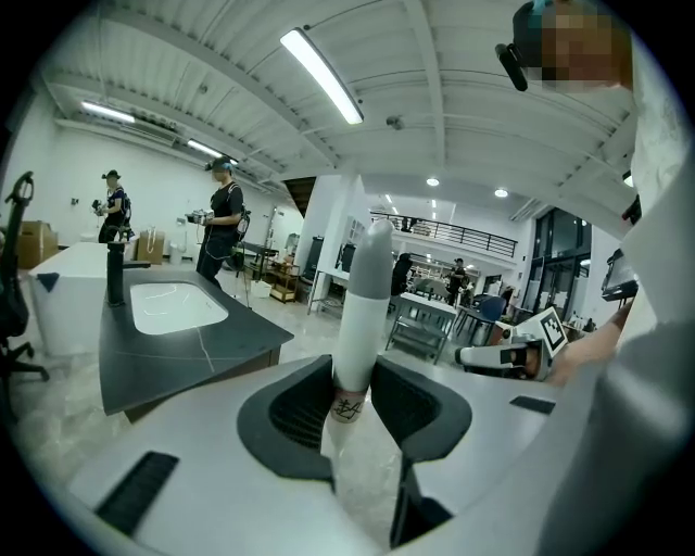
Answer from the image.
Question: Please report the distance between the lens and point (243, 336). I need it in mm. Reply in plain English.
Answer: The z-distance from the camera to point (243, 336) is 392 millimetres.

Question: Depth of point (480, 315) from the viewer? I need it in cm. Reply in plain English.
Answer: The camera is separated from point (480, 315) by 213.4 centimetres.

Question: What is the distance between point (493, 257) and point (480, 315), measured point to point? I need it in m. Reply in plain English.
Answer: In the real scene, point (493, 257) and point (480, 315) are separated by 5.269 metres, point to point.

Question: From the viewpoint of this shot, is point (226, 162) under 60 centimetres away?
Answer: no

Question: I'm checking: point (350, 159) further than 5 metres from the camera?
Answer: no

